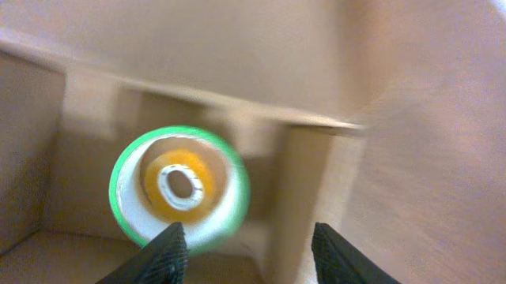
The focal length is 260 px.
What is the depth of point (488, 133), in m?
0.28
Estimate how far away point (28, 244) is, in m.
0.19
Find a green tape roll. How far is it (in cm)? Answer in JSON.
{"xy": [141, 225], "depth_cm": 18.1}
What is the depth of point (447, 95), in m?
0.27
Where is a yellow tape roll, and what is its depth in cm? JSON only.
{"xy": [178, 157], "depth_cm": 21.7}
